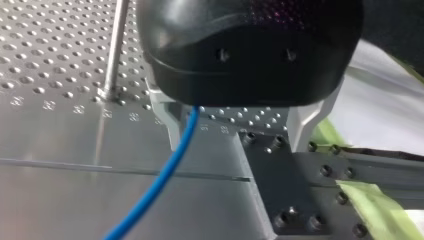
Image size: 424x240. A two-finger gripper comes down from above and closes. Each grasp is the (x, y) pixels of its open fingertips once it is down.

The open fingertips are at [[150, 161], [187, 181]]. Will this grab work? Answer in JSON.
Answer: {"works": true}

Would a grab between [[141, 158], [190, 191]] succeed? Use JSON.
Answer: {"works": true}

